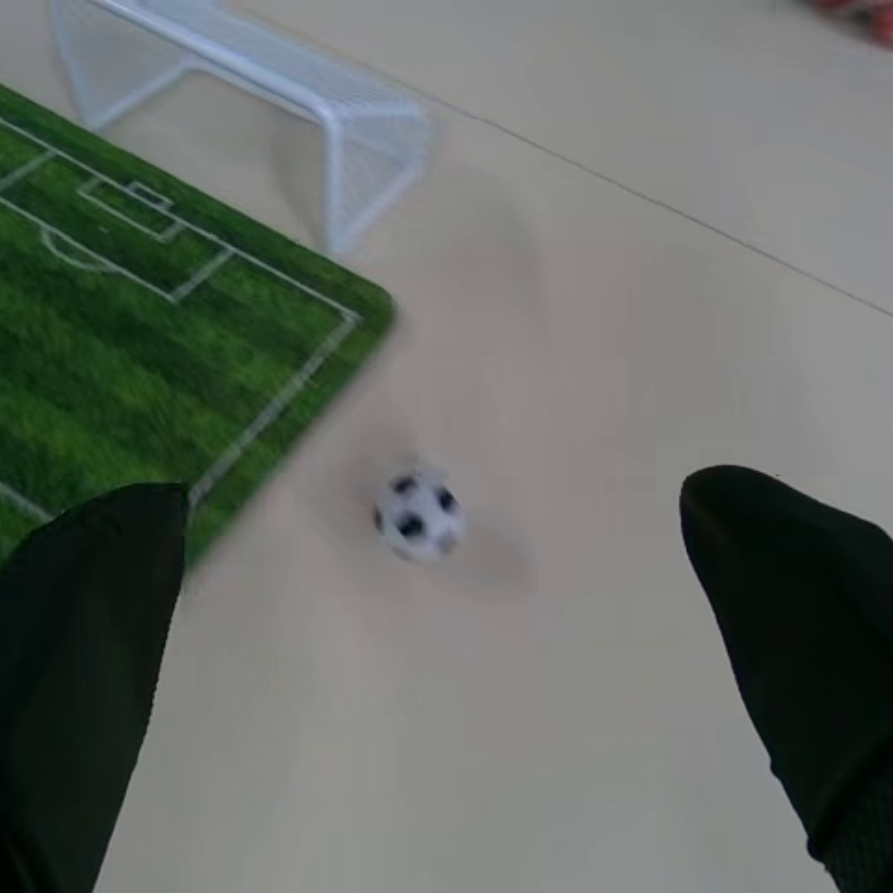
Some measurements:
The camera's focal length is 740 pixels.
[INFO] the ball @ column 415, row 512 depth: 7.3 inches
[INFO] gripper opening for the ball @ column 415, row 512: 0.8 inches
